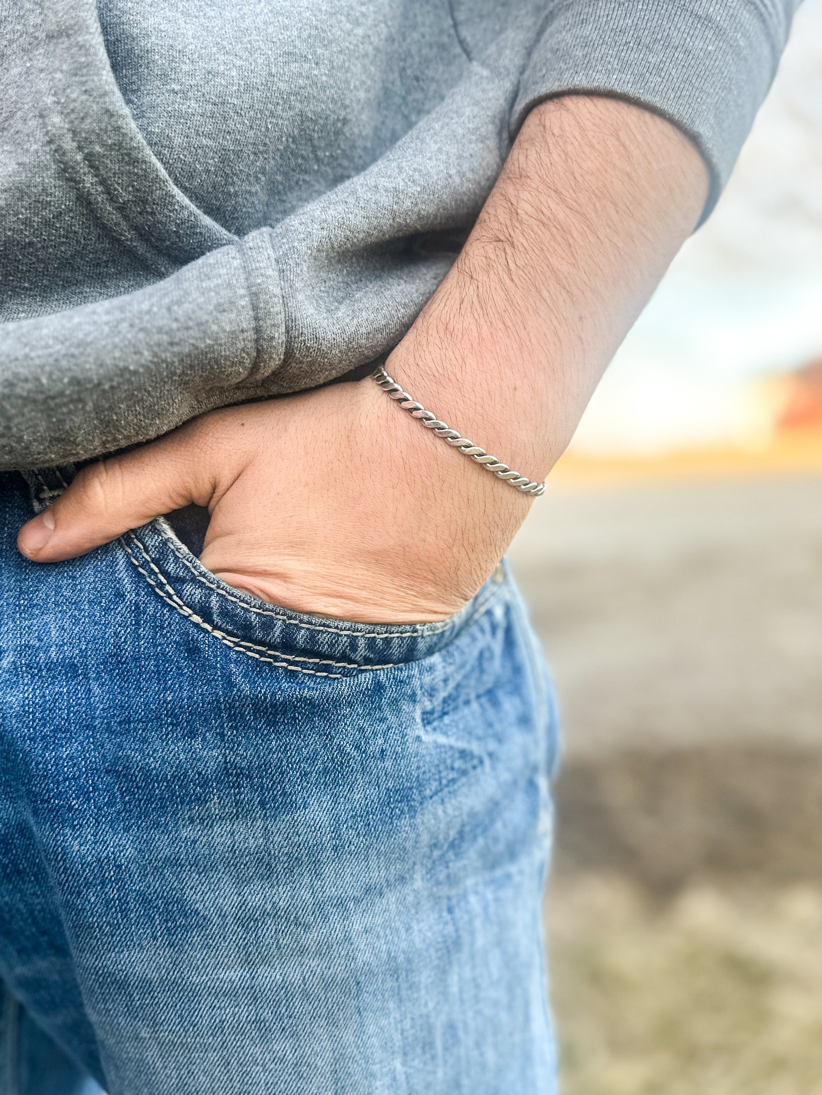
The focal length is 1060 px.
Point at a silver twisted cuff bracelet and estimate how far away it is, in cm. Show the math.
Location: (455, 436)
Edge pixels: (372, 374), (538, 495)
Span in the image = √((538 − 372)² + (495 − 374)²) = 205 px
True span ≈ 6.3 cm
Distance from the camera = focal length × true span / span in the image = 1060 × 6.3 / 205 = 32.6 cm
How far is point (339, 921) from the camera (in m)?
0.333
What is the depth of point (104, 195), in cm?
30.8
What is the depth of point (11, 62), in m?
0.308
